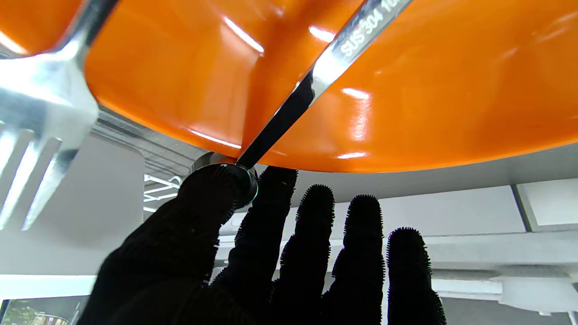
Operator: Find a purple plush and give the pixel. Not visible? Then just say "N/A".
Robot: N/A
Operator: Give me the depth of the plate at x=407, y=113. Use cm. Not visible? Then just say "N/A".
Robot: 10.1 cm
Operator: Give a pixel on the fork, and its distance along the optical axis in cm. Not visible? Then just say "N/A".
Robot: x=40, y=113, 6.4 cm
